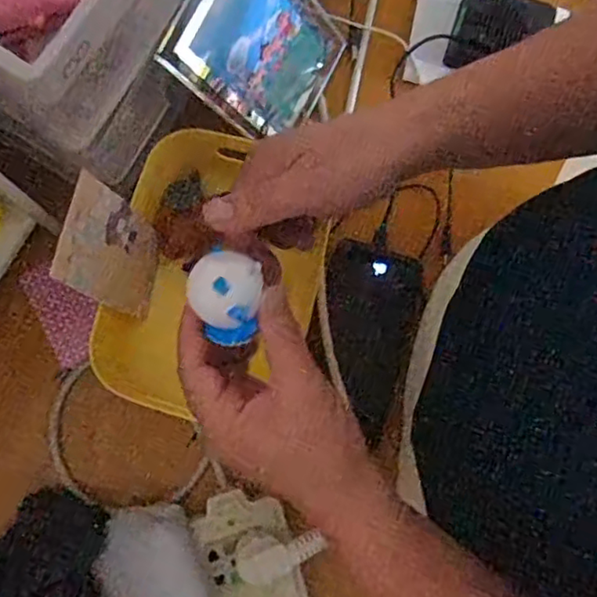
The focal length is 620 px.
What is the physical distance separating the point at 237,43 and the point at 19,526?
392 mm

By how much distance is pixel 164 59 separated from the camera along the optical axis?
40.4 cm

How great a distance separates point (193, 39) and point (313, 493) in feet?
1.017

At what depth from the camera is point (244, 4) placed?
0.438 m

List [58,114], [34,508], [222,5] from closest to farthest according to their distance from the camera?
[58,114] < [222,5] < [34,508]

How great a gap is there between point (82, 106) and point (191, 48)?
0.316ft

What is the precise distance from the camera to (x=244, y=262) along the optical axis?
1.048ft

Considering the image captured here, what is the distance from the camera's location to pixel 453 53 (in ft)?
1.741

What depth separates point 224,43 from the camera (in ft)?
1.450

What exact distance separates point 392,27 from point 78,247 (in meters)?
0.383

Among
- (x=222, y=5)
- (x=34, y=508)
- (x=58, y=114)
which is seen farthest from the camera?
(x=34, y=508)

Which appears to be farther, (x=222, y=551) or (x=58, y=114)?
(x=222, y=551)

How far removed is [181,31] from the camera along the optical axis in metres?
0.422

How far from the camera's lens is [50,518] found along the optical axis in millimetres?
475

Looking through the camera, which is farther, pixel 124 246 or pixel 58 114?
pixel 124 246

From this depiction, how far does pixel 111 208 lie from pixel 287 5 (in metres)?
0.209

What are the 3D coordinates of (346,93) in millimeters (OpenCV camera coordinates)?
(42, -182, 541)

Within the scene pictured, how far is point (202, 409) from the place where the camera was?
1.049 ft

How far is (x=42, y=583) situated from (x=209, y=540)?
0.125 metres

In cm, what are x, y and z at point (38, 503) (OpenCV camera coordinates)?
(-19.4, 15.1, 47.4)

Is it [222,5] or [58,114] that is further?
[222,5]

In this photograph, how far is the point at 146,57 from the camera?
0.393 metres

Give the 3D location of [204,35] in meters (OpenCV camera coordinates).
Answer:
(-0.067, -0.189, 0.429)
